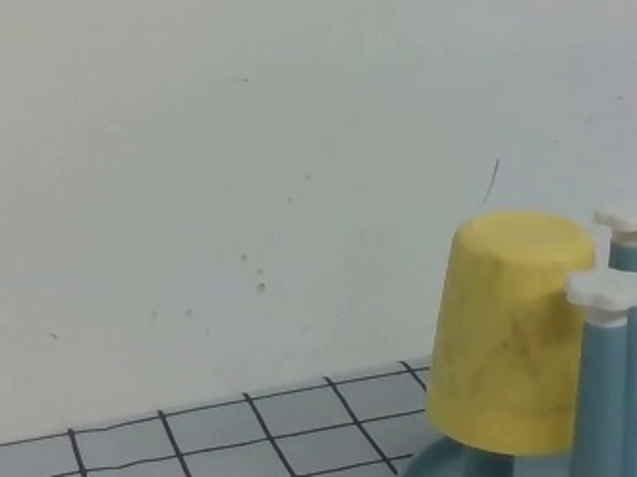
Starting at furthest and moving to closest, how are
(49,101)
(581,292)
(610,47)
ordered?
(610,47), (49,101), (581,292)

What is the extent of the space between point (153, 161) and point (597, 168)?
25.7cm

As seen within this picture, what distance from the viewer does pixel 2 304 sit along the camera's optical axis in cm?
56.2

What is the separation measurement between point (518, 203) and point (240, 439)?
0.20 m

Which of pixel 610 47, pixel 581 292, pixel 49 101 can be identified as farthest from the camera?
pixel 610 47

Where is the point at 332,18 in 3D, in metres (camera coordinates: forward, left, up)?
(0.577, -0.007, 0.108)

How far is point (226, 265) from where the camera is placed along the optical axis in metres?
0.60

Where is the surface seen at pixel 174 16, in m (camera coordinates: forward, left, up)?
(0.548, 0.067, 0.103)

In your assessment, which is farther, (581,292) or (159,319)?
(159,319)

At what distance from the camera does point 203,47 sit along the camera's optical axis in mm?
558

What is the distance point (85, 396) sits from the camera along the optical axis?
593 millimetres

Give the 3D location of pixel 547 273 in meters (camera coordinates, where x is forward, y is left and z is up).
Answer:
(0.441, -0.086, -0.013)

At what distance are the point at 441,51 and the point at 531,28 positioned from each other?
0.176ft

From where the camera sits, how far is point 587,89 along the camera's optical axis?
64.5cm

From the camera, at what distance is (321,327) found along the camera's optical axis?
0.63m

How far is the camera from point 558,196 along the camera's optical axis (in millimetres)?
660

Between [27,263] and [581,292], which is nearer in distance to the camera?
[581,292]

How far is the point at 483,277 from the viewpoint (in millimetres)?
451

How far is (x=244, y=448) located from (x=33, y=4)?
23.1 centimetres

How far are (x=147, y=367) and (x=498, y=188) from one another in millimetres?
213

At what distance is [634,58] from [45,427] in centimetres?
37.1

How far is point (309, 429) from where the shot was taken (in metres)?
0.59

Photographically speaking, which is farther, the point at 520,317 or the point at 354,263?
the point at 354,263
